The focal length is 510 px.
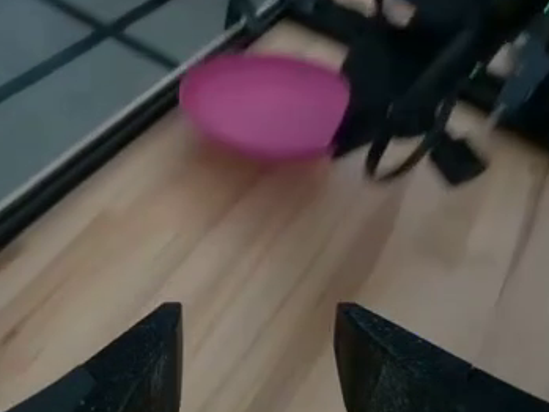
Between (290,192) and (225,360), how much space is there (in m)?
0.198

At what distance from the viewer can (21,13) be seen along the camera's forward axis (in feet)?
6.737

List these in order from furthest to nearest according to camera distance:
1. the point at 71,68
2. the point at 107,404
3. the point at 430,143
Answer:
the point at 71,68
the point at 430,143
the point at 107,404

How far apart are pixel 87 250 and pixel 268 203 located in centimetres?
18.2

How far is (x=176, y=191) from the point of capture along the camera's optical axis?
0.501 metres

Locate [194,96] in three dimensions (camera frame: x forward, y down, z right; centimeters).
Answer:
(51.8, -11.0, -8.2)

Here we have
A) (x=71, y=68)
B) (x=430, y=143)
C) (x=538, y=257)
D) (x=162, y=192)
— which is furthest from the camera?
(x=71, y=68)

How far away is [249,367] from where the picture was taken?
1.314 feet

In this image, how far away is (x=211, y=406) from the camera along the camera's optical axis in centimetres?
37.3

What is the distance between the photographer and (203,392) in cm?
37.9

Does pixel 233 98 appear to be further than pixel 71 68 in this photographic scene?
No

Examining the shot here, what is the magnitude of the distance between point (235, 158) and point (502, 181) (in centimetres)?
30.7

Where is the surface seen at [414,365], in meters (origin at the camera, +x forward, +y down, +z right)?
(0.077, 0.024, 0.021)

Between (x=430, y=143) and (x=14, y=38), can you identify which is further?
(x=14, y=38)

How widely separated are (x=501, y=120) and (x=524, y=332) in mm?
299

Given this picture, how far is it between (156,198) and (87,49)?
1727 mm

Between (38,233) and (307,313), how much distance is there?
9.82 inches

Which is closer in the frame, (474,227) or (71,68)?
(474,227)

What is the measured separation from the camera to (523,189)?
0.608 metres

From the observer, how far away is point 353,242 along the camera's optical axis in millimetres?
505

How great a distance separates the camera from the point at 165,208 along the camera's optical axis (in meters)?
0.484

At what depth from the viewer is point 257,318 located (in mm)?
430

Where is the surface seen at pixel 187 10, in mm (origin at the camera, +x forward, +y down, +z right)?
(2282, -863, -388)
